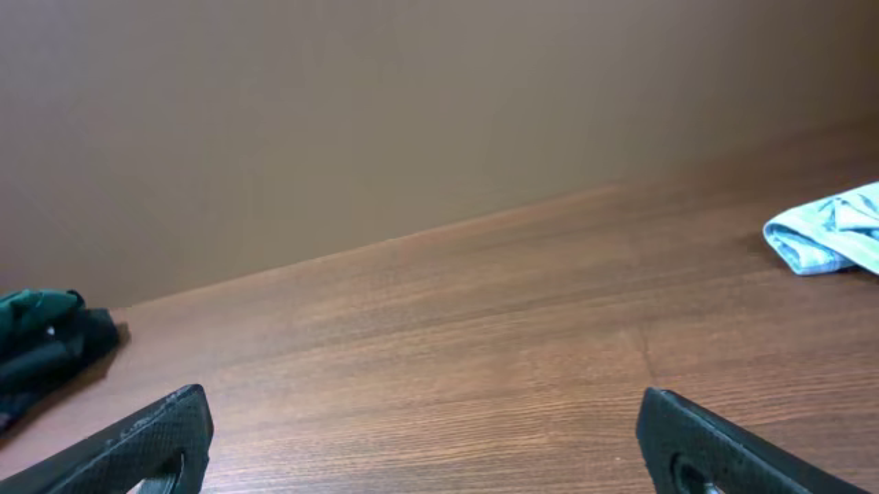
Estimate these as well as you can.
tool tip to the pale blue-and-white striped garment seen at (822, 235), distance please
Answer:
Estimated at 15.1 inches.
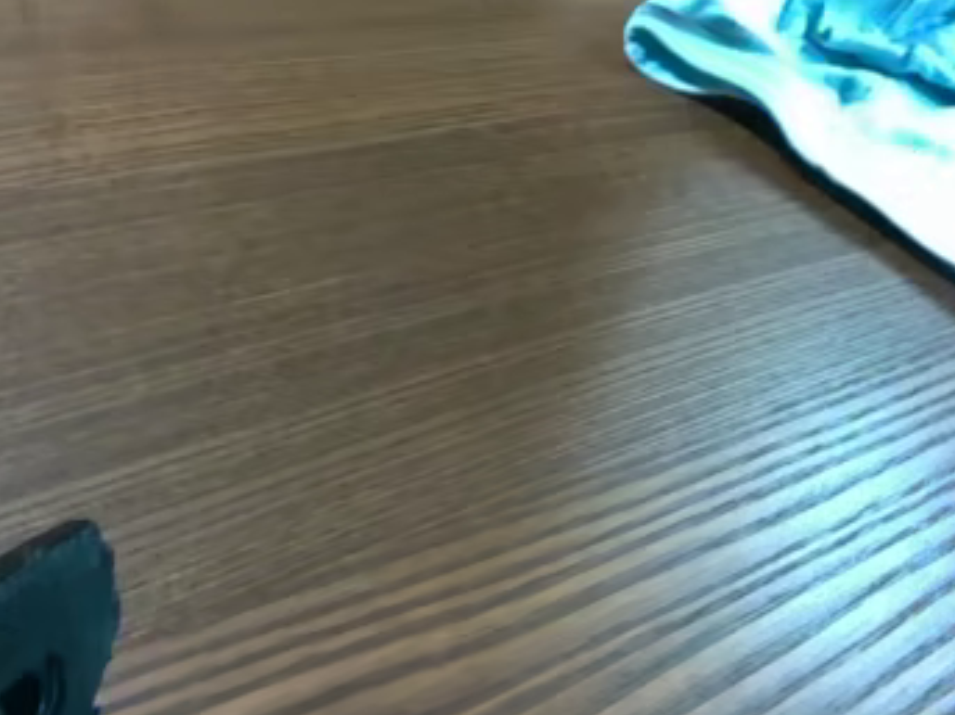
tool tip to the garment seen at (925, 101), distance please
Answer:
Estimated at 12.8 inches.
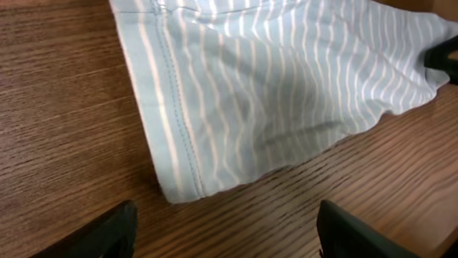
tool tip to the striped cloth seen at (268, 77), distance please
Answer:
Estimated at 3.5 inches.
